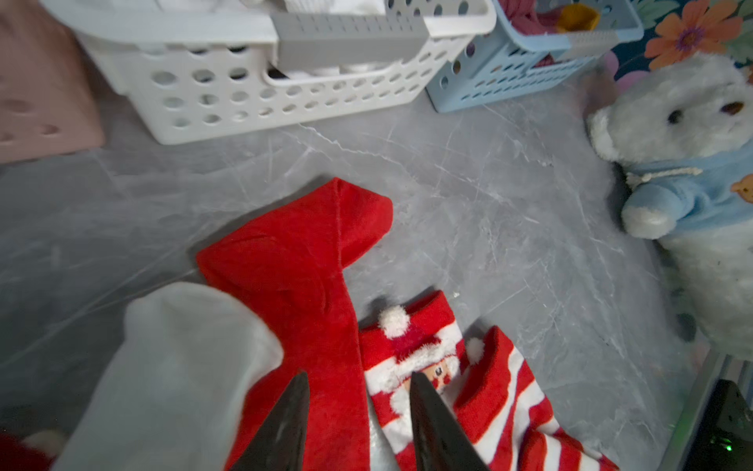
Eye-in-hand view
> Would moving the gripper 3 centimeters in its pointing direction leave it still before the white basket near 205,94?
Yes.
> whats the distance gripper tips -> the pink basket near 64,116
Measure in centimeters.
16.4 centimeters from the fingertips.
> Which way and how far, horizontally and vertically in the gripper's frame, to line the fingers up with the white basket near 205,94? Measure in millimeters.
Move the gripper 75 millimeters left and 88 millimeters up.
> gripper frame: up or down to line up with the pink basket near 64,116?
In the tool frame, the vertical direction toward the pink basket near 64,116 is up.
